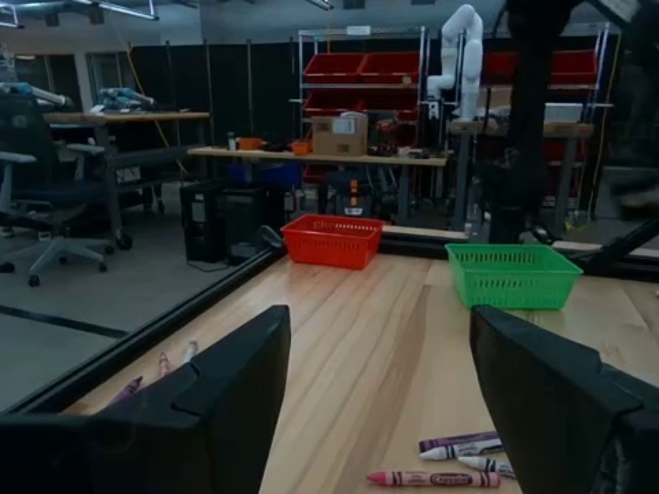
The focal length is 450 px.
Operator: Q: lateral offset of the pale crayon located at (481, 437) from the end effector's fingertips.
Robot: 9.5 cm right
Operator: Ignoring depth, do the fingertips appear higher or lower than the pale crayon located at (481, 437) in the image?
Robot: higher
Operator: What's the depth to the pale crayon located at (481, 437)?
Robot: 35.5 cm
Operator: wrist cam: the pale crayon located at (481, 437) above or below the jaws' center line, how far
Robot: 20.6 cm down
